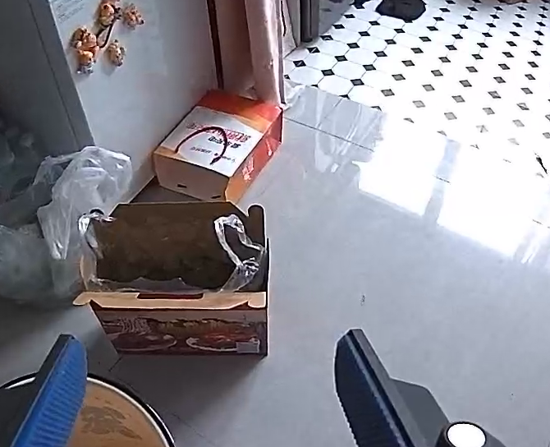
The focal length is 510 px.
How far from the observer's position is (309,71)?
1532mm

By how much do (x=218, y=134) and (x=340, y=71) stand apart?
570mm

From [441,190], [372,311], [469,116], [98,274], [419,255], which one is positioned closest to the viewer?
[98,274]

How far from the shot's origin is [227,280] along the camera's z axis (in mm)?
737

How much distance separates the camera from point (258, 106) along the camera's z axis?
4.054 feet

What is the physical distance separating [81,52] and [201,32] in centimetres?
39.9

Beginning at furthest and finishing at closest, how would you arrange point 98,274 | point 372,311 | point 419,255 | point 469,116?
point 469,116, point 419,255, point 372,311, point 98,274

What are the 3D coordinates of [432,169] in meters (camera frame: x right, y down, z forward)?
(0.404, -0.134, 1.242)

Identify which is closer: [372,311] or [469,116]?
[372,311]

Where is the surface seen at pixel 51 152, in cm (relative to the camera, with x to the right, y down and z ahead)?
(-49.4, -15.8, 103.6)

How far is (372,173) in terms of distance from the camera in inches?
48.42

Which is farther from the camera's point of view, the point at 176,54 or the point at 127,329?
the point at 176,54

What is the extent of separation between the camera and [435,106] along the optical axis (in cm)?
141.6

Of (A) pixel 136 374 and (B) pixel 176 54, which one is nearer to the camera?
(A) pixel 136 374

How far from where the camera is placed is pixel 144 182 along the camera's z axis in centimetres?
116.4

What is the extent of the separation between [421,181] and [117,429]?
0.93 m

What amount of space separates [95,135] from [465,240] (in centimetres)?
83.0

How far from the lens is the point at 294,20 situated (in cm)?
153.2

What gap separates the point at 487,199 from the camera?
1.17 meters

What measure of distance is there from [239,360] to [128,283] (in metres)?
0.29

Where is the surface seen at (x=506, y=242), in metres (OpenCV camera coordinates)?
(0.541, 0.047, 1.084)

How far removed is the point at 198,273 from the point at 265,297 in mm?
110

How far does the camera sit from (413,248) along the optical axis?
1077mm
